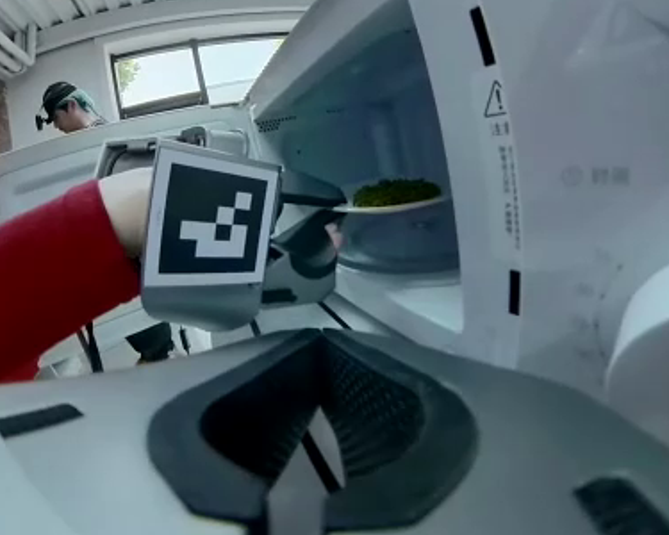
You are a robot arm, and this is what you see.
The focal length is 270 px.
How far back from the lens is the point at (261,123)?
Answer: 12.4 in
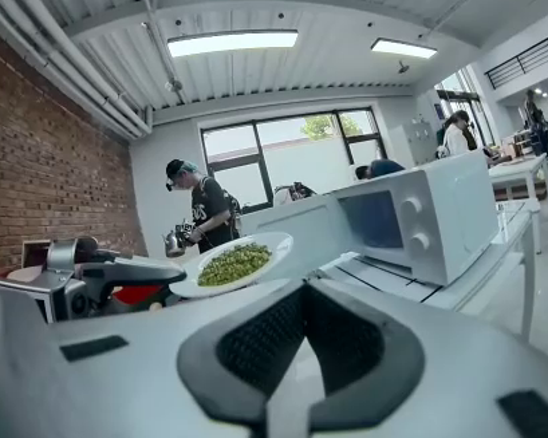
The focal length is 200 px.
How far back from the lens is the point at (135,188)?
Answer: 118.0 in
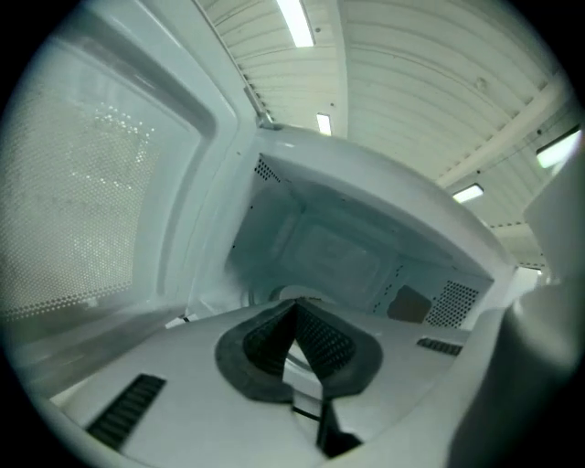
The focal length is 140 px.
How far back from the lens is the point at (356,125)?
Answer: 65.6 in
